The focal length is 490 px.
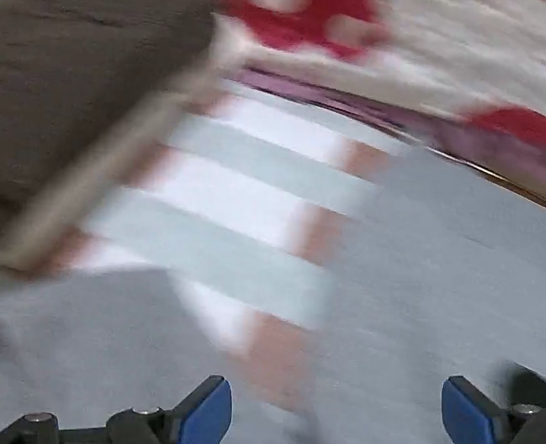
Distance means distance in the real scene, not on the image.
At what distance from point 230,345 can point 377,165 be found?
272 mm

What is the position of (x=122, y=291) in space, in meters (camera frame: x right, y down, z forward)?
(-0.112, 0.049, 0.355)

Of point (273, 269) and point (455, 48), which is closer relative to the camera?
point (273, 269)

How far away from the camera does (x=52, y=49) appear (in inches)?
14.43

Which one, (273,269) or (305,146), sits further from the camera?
(305,146)

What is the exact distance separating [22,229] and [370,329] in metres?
0.26

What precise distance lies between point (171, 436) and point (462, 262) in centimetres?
38.8

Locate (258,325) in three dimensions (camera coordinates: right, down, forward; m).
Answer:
(-0.011, 0.074, 0.357)

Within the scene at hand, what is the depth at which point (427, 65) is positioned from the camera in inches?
20.47

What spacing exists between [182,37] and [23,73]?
0.491ft

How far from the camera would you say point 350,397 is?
32.2 centimetres

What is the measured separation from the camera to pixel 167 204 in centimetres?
42.6

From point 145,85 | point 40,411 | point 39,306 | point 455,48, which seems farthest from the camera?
point 455,48

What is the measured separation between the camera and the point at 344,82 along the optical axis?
574mm

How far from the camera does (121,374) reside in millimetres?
308

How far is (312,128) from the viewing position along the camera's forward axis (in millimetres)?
549

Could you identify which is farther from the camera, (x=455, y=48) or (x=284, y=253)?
(x=455, y=48)

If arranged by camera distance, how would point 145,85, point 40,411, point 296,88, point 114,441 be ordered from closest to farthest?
1. point 114,441
2. point 40,411
3. point 145,85
4. point 296,88

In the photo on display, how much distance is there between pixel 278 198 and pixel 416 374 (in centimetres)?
20.2

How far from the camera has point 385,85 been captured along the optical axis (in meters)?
0.56

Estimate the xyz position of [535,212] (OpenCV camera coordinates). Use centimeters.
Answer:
(30.3, -1.8, 52.2)

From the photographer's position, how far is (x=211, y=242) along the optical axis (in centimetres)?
40.5

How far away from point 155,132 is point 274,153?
0.398 ft
